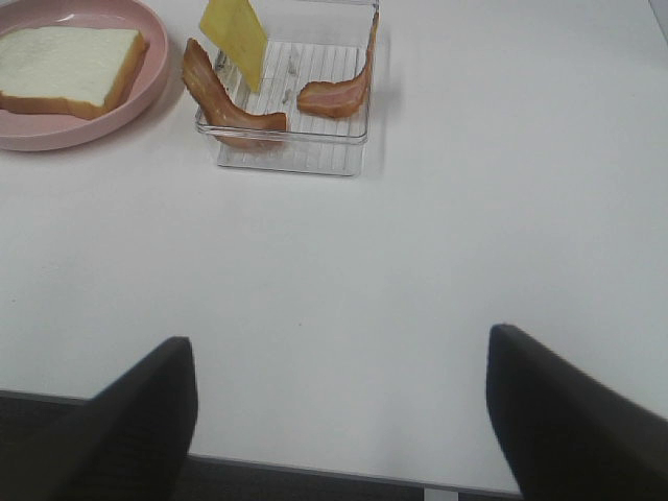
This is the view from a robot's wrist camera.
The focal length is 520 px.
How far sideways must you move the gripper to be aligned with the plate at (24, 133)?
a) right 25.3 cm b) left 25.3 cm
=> b)
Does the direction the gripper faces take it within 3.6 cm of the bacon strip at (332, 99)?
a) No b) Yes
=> b)
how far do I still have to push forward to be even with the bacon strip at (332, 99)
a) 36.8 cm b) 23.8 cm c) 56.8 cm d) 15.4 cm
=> a)
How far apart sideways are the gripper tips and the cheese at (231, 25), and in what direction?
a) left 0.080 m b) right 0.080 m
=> a)
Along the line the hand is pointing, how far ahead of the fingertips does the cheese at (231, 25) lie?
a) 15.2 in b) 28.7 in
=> a)
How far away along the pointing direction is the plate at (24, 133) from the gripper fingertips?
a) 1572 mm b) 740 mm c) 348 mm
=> c)
